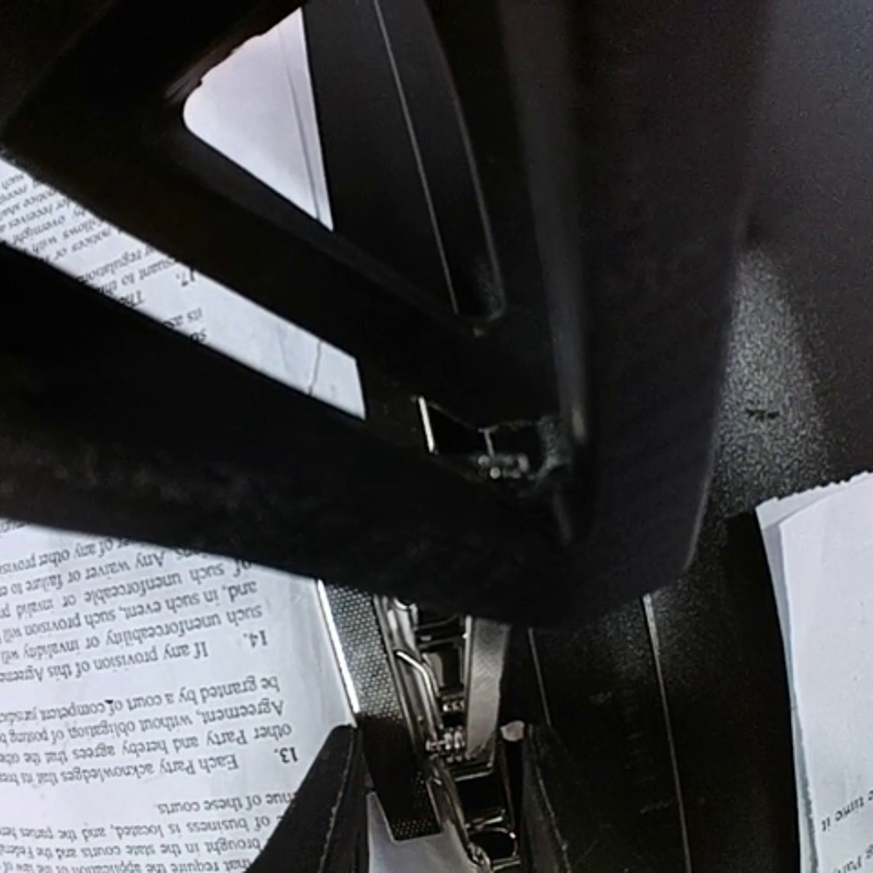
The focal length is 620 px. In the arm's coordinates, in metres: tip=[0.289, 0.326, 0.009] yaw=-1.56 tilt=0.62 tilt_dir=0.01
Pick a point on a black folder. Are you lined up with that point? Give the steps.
Black folder: pixel (606, 728)
Spot straight below the gripper: (444, 744)
Gap right in the image ≈ 0.028 m
Gap up in the image ≈ 0.002 m
Image right, in the arm's axes = (cos(yaw), sin(yaw)) = (cos(-1.56), sin(-1.56)) = (0.011, -1.000)
Image up, in the arm's axes = (-sin(yaw), cos(yaw)) = (1.000, 0.011)
Move = gap right × image right + gap up × image up = 0.028 × (0.011, -1.000) + 0.002 × (1.000, 0.011) = (0.002, -0.028) m
Target = tip + move = (0.289, 0.326) + (0.002, -0.028) = (0.291, 0.298) m
Length of the move = √(0.002² + (-0.028)²) = 0.028 m
Lined up (within 0.02 m)? 0.028 ≥ 0.02, so no
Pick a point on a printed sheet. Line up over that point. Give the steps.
Printed sheet: pixel (53, 692)
Spot straight below the gripper: (444, 744)
Gap right in the image ≈ -0.077 m
Gap up in the image ≈ 0.005 m
Image right, in the arm's axes = (cos(yaw), sin(yaw)) = (cos(-1.56), sin(-1.56)) = (0.011, -1.000)
Image up, in the arm's axes = (-sin(yaw), cos(yaw)) = (1.000, 0.011)
Move = gap right × image right + gap up × image up = -0.077 × (0.011, -1.000) + 0.005 × (1.000, 0.011) = (0.004, 0.077) m
Target = tip + move = (0.289, 0.326) + (0.004, 0.077) = (0.293, 0.403) m
Length of the move = √(0.004² + 0.077²) = 0.077 m
Lined up before moving (within 0.02 m)? 0.077 ≥ 0.02, so no
